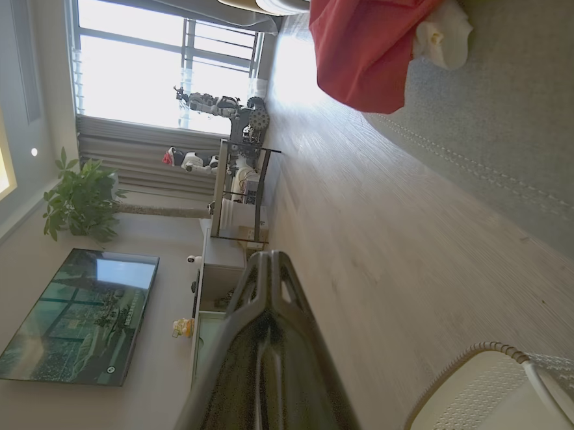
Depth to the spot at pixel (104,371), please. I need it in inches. Around 73.6 inches.
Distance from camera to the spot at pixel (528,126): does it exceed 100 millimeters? Yes.
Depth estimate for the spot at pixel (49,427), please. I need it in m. Around 1.632 meters.
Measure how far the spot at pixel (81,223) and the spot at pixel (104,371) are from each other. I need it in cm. Around 155.1 centimeters.
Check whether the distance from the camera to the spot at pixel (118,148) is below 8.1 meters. Yes.
